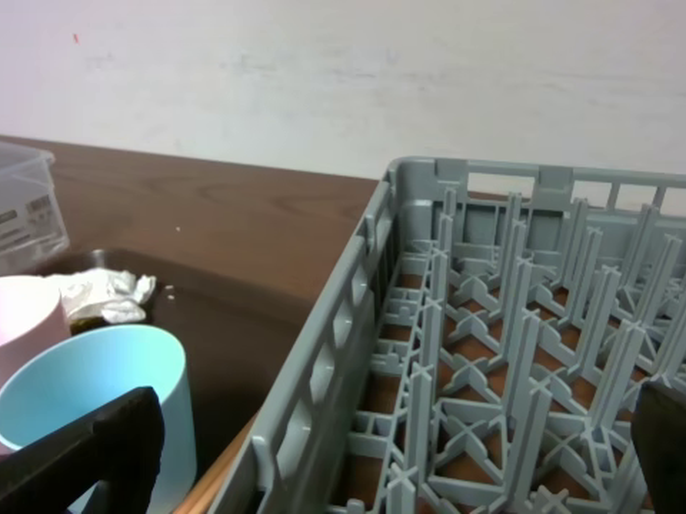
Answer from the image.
Looking at this photo, which side of the pink cup at pixel (6, 323) holds the light-blue cup at pixel (113, 359), left or right? -> right
With columns numbered from the left edge, is the column shift that would bring the light-blue cup at pixel (113, 359) to the centre negative or positive? -> positive
Looking through the wrist camera, on which side of the gripper would you not find the pink cup at pixel (6, 323): left or right? -> right
